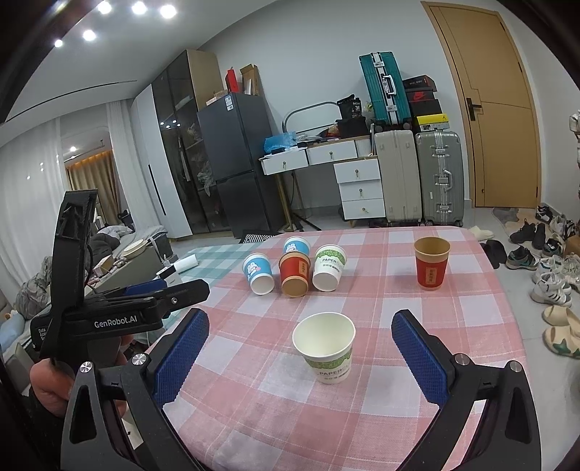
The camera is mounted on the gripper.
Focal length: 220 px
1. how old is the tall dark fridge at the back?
i can't tell its age from a photo.
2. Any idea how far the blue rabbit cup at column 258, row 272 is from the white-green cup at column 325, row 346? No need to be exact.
25 centimeters.
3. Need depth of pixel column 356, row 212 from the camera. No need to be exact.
178 centimeters.
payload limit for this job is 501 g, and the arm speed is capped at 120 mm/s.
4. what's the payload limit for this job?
the payload limit is 501 g.
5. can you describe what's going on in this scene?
it's a lived-in room with a checked tabletop in the middle and several paper-style cups standing on it. behind it there are suitcases, drawers, a fridge and a door, with lots of shoes on the floor to the right. a hand is holding a black device on the left, and dark gripper jaws reach in from the bottom.
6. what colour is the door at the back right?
it's a light brown, wood-like colour.
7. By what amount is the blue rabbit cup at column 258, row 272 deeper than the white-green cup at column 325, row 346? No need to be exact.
21 centimeters.
